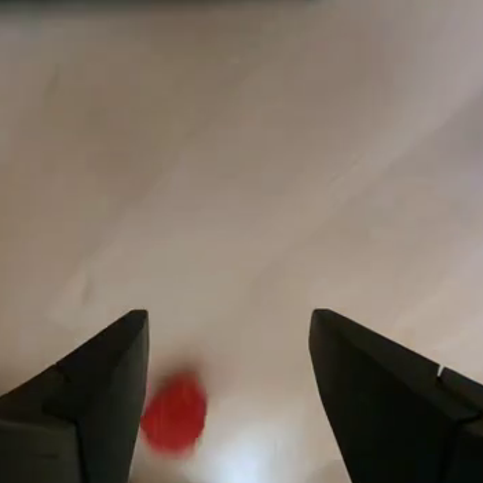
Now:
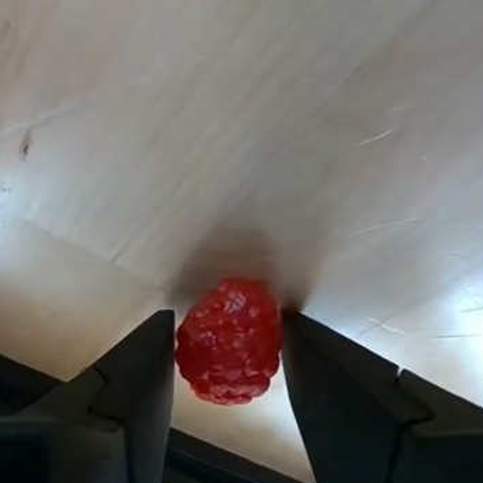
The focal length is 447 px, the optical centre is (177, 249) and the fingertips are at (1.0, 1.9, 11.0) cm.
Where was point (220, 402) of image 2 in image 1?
[167, 452]
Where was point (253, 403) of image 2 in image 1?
[193, 455]
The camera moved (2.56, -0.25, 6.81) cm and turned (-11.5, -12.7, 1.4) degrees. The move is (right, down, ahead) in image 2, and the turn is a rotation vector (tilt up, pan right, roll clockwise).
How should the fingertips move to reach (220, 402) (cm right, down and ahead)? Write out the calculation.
Match in image 1: (167, 452)
Lens distortion: small
With the camera's turn undone = (167, 452) rotated by (11.5, 12.7, -1.4) degrees = (269, 353)
Shift in x = 269 - 220 = 49 px
Pixels from centre = 269 - 177 = 92 px
Depth = (focal length × move right - pixels from centre × move ahead) / shift = (447 × 2.56 - 92 × 6.81) / 49 = (1144.32 - 626.52) / 49 = 517.8 / 49 = 10.6 cm
Right of the camera = (x - centre x) × depth / focal length = (220 - 177) × 10.6 / 447 = 1.0 cm
Down from the camera = (y - centre y) × depth / focal length = (402 - 249) × 10.6 / 447 = 3.6 cm
Offset = (right, down, depth) - fingertips = (1.0, 3.6, 10.6) - (1.0, 1.9, 11.0) = (0.0, 1.7, -0.4) cm
Between the fingers? maybe
